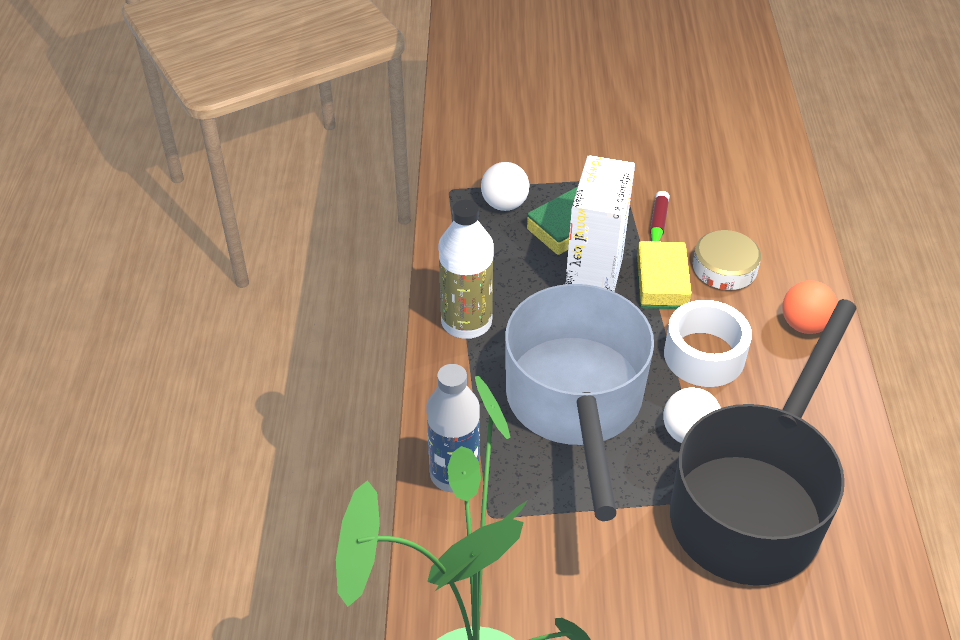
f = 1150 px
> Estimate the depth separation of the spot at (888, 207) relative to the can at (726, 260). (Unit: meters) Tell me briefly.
About 1.06m further away.
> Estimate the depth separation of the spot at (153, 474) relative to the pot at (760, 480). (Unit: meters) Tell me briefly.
About 0.77m further away.
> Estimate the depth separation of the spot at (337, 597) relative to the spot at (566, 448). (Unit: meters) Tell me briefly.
About 0.57m further away.
